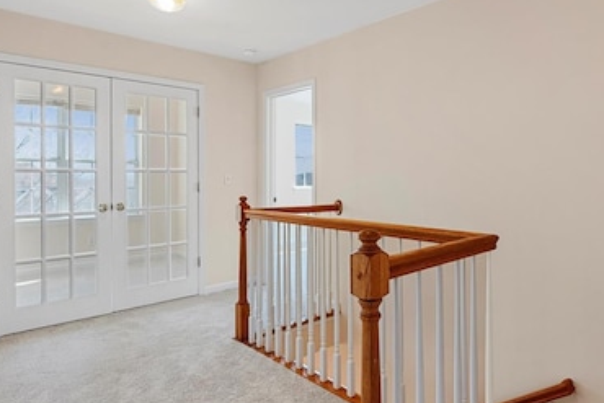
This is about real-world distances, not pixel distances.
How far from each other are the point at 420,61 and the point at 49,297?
3.46m

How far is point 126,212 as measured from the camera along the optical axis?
4127 mm

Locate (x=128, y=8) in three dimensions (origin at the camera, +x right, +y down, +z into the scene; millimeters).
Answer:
(-1271, -1439, 3318)

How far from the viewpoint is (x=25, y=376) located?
289 cm

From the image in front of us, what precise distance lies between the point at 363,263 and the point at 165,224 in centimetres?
339

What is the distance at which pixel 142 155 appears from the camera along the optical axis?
13.8 ft

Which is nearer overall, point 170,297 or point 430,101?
point 430,101

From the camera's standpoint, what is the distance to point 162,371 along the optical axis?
2.87 metres

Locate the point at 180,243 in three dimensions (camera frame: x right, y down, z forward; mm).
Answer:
(-1164, 396, 4500)

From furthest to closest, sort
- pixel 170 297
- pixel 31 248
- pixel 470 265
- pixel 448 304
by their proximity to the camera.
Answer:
pixel 170 297 → pixel 31 248 → pixel 448 304 → pixel 470 265

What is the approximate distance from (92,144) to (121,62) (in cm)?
77

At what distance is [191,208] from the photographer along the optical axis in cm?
452

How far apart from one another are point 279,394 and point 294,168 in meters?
4.85

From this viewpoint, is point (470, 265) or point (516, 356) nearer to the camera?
point (470, 265)

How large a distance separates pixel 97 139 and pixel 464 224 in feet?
10.1

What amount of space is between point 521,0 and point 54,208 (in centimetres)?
376

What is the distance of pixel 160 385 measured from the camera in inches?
106

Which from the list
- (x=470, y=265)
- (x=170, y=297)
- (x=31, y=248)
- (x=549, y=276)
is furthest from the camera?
(x=170, y=297)

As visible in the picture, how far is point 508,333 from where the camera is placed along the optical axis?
2.63 meters

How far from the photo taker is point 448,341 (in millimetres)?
2879

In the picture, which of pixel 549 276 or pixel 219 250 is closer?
pixel 549 276

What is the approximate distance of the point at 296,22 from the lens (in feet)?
11.5

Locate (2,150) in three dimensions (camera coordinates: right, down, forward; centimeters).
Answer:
(-222, -40, 352)
